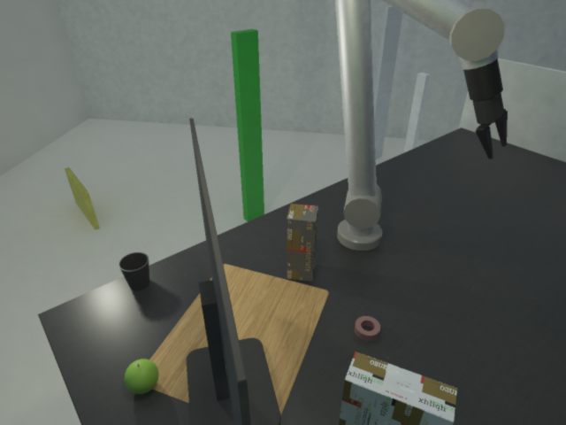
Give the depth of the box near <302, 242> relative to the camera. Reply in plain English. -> Seen from the camera, the box near <302, 242> lies at a depth of 103.6cm.
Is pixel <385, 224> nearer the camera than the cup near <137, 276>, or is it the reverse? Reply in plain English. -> Pixel <385, 224> and the cup near <137, 276> differ in depth, and the closer of them is the cup near <137, 276>.
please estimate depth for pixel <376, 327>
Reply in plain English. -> Relative to the camera, pixel <376, 327> sits at a depth of 95.1cm.
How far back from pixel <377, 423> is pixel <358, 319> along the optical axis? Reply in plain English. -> Along the viewing axis, pixel <358, 319> lies beyond pixel <377, 423> by 30.4cm.
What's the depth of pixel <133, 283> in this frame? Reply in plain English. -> In camera coordinates, pixel <133, 283> has a depth of 105.8cm.
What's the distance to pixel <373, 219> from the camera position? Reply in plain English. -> Seen from the camera, pixel <373, 219> lies at a depth of 114.9cm.
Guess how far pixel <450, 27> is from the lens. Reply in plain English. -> The range from the camera to pixel <450, 27> is 86.5cm.
